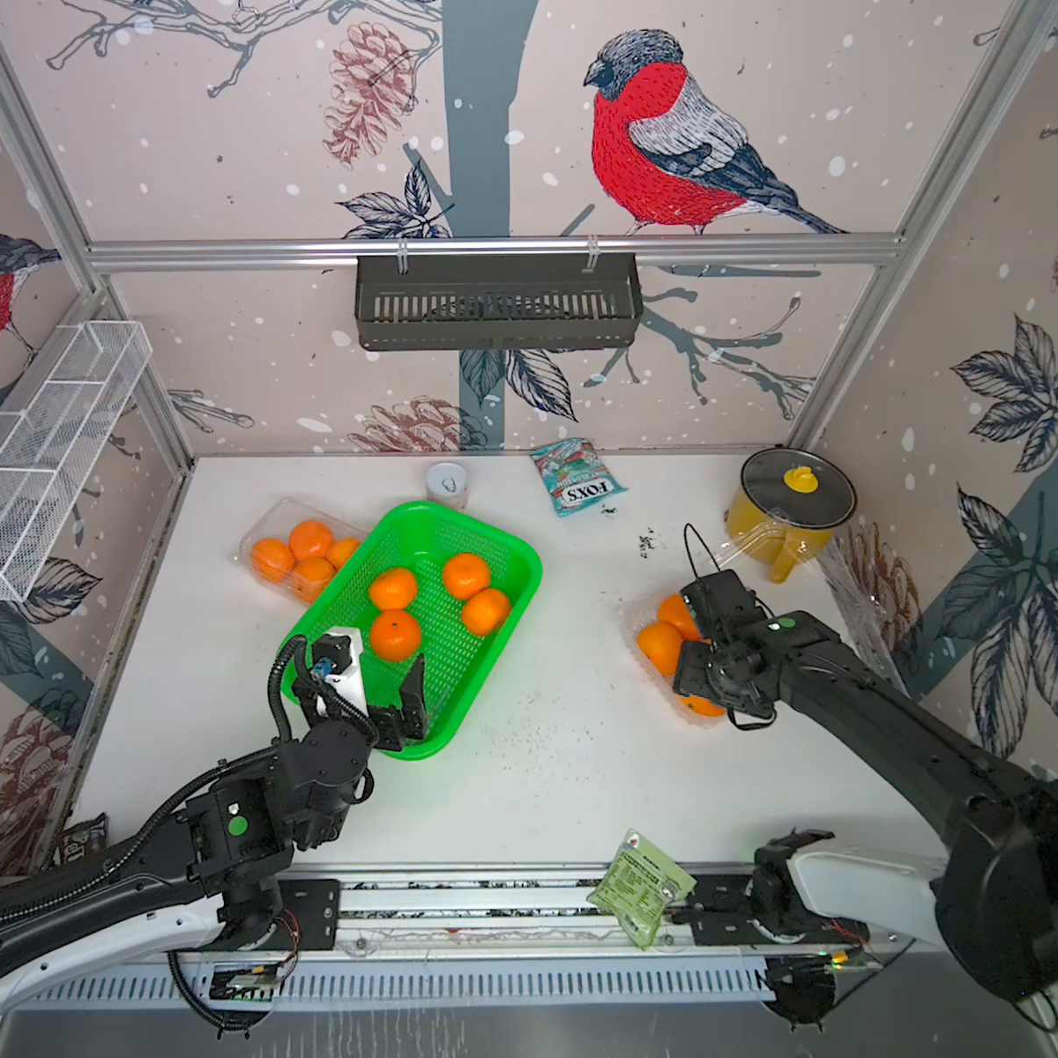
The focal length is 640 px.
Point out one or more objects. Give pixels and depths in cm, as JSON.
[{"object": "green snack packet", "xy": [637, 890], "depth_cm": 75.4}]
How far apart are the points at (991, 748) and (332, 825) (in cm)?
82.1
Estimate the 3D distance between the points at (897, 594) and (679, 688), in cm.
45.2
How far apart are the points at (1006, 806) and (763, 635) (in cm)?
20.8
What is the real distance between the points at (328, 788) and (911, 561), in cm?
90.1
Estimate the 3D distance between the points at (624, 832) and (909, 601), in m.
0.55
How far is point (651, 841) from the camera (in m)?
0.80
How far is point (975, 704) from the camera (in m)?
0.83
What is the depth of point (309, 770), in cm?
52.3
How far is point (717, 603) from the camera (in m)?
0.68
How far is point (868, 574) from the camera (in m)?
1.05
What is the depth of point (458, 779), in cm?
86.0
